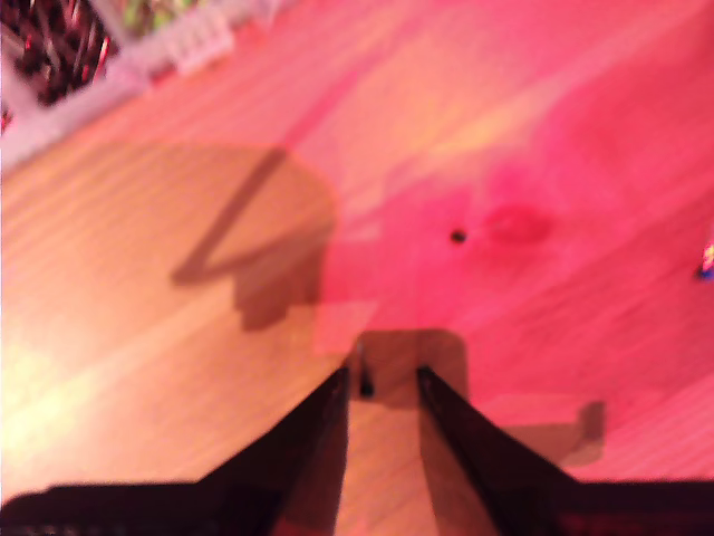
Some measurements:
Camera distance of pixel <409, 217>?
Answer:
4.9in
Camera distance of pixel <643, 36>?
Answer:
4.7in
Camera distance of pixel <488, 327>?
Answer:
5.2in
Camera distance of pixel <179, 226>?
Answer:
4.8in
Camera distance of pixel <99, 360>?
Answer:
5.1in
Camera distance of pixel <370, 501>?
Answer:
5.6in
